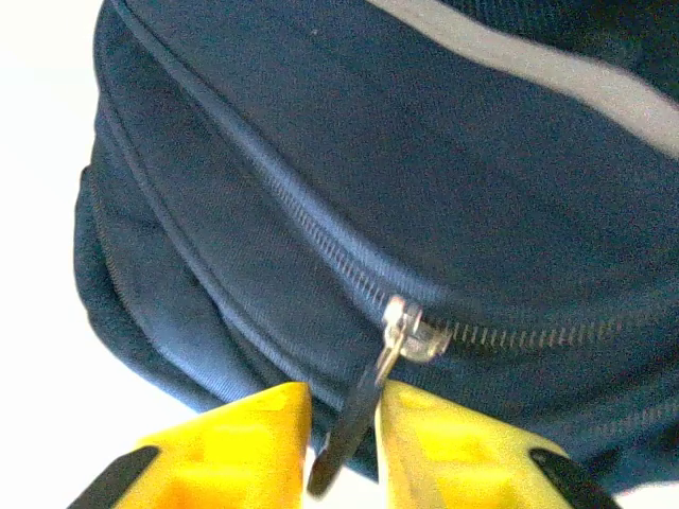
<question>Does the metal slider at [408, 331] fall at a range of less than 3 cm from the camera?</question>
<answer>No</answer>
<question>Let me know the depth of point [237, 22]. Reply in plain English.</question>
<answer>12.0 cm.</answer>
<question>4.4 cm: is point [248, 401] farther than that from the camera?</question>
<answer>Yes</answer>
<question>Which sits in front relative to the camera, point [152, 185] or point [241, 306]? Reply in plain English.</question>
<answer>It looks like point [241, 306] is nearer.</answer>
